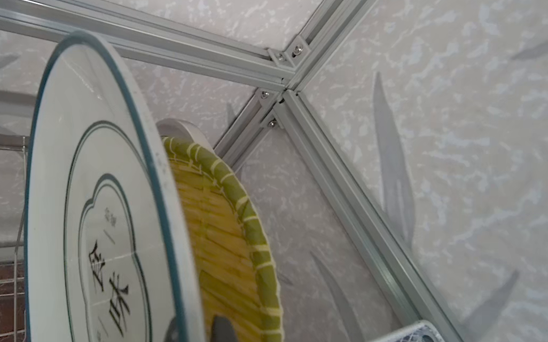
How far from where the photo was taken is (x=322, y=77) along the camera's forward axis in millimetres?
435

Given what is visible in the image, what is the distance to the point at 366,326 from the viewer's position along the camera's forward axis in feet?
1.338

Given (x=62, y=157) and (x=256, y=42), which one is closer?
(x=62, y=157)

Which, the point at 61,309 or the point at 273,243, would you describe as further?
the point at 273,243

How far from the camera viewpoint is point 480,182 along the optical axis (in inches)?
13.28

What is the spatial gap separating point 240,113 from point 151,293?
15.01 inches

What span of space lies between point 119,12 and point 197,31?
0.085 metres

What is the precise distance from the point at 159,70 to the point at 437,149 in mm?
278

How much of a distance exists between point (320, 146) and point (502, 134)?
5.87 inches

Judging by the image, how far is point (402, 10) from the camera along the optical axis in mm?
372

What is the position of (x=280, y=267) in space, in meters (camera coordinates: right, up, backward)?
(0.002, -0.112, -0.484)

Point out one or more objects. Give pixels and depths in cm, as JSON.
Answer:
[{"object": "cloud-outline plate", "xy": [106, 276], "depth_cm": 14.8}, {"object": "yellow woven-look plate", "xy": [228, 247], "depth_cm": 17.4}]

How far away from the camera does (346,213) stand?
38.1 centimetres

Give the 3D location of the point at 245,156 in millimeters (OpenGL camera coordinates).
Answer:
(-44, 20, -517)

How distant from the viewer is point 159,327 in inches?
4.65

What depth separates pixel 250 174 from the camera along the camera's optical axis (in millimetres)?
521

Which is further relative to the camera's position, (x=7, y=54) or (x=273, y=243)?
(x=273, y=243)

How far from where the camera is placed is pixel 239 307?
0.539 ft
